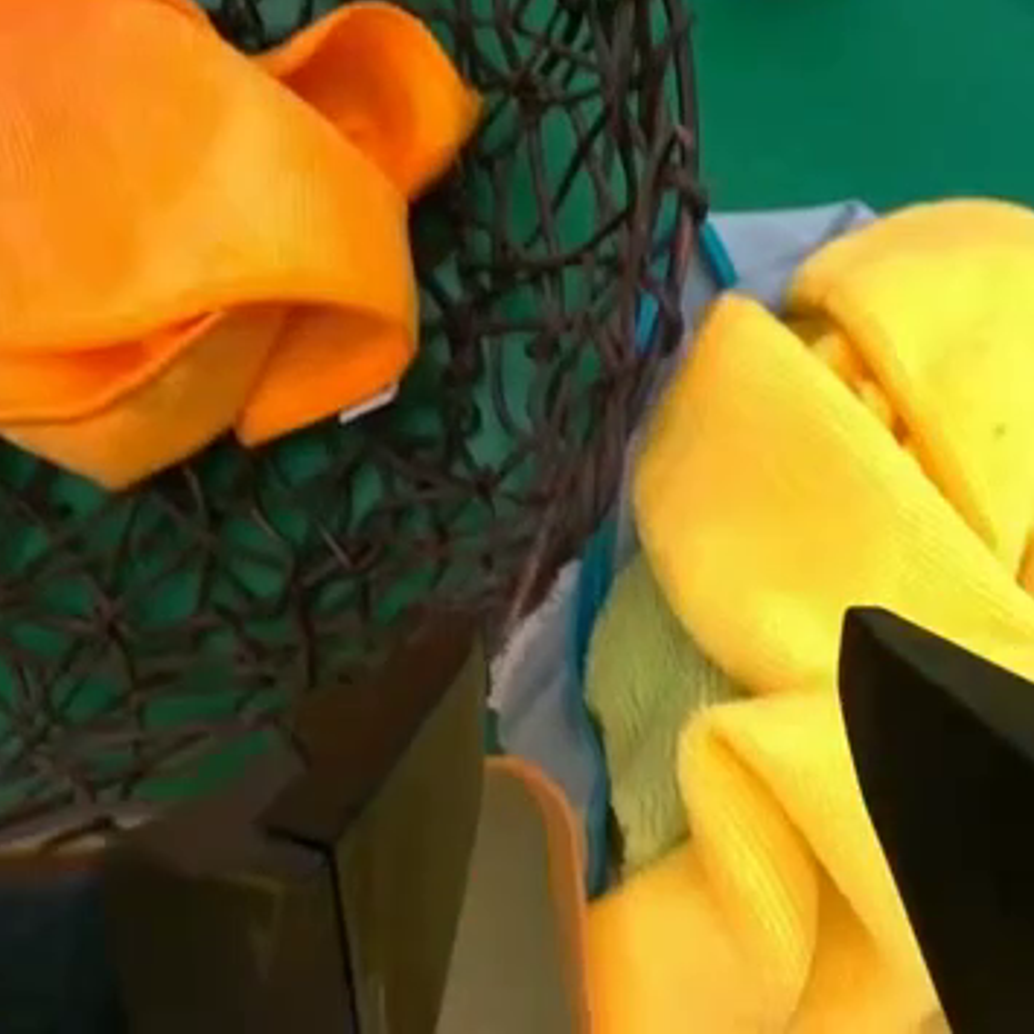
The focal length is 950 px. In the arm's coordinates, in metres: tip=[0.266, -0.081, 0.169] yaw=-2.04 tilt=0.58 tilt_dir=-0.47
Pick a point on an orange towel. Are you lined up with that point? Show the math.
Orange towel: at (21, 202)
Spot straight below the gripper: (609, 695)
Gap right in the picture ≈ -0.148 m
Gap up in the picture ≈ 0.121 m
Picture right, in the arm's axes = (cos(yaw), sin(yaw)) = (cos(-2.04), sin(-2.04)) = (-0.452, -0.892)
Picture up, in the arm's axes = (-sin(yaw), cos(yaw)) = (0.892, -0.452)
Move = gap right · picture right + gap up · picture up = -0.148 · (-0.452, -0.892) + 0.121 · (0.892, -0.452) = (0.175, 0.077) m
Target = tip + move = (0.266, -0.081) + (0.175, 0.077) = (0.441, -0.004) m
Distance to move = √(0.175² + 0.077²) = 0.191 m
Lined up (within 0.02 m)? 0.191 ≥ 0.02, so no
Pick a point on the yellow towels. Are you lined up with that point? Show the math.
Yellow towels: at (965, 464)
Spot straight below the gripper: (609, 695)
Gap right in the picture ≈ 0.080 m
Gap up in the picture ≈ 0.051 m
Picture right, in the arm's axes = (cos(yaw), sin(yaw)) = (cos(-2.04), sin(-2.04)) = (-0.452, -0.892)
Picture up, in the arm's axes = (-sin(yaw), cos(yaw)) = (0.892, -0.452)
Move = gap right · picture right + gap up · picture up = 0.080 · (-0.452, -0.892) + 0.051 · (0.892, -0.452) = (0.009, -0.094) m
Target = tip + move = (0.266, -0.081) + (0.009, -0.094) = (0.275, -0.175) m
Distance to move = √(0.009² + (-0.094)²) = 0.094 m
Lined up (within 0.02 m)? 0.094 ≥ 0.02, so no
